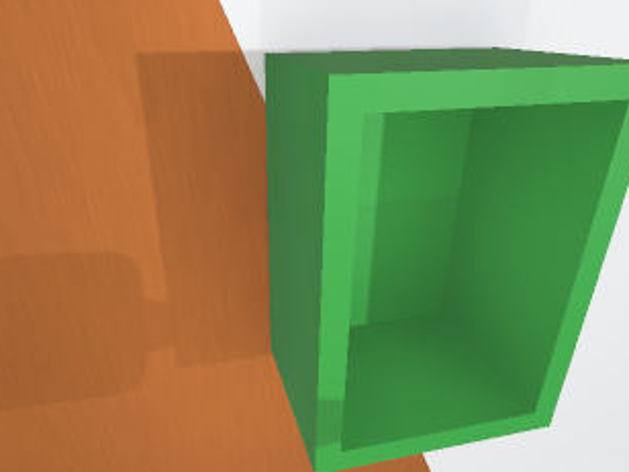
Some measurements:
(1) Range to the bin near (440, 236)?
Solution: 17.9 centimeters.
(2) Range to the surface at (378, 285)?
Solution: 18.0 centimeters.
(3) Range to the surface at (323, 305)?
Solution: 10.8 centimeters.
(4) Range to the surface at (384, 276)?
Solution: 18.0 centimeters.
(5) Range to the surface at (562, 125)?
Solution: 12.8 centimeters.
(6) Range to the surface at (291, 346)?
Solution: 14.4 centimeters.
